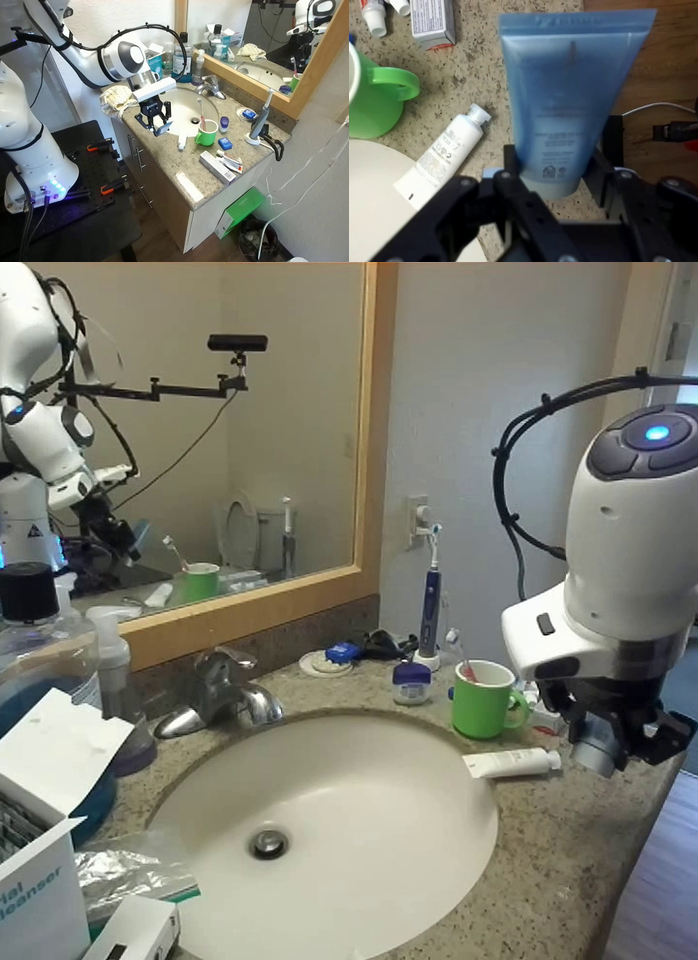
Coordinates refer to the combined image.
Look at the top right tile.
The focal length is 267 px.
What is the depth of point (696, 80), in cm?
115.4
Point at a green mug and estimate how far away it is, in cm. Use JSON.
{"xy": [381, 106], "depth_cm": 23.4}
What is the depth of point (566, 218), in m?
0.245
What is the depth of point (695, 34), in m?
1.182
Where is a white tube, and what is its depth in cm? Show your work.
Location: (443, 157)
Edges: (405, 199), (485, 111)
Size in the image = sqrt((485 - 405)**2 + (199 - 111)**2) = 119 px
Real size ~ 11.4 cm
Depth = focal length * real size / size in the image = 267 * 11.4 / 119 = 25.6 cm
